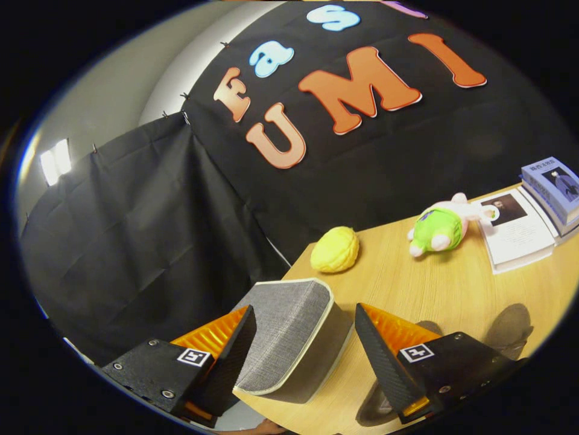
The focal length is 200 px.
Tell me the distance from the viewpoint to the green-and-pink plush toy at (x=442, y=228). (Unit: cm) about 33 cm
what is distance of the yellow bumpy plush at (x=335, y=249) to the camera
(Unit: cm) about 57 cm
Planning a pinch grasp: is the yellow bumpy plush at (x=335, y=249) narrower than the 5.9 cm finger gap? no
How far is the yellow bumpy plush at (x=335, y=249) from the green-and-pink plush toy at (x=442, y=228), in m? about 0.31 m
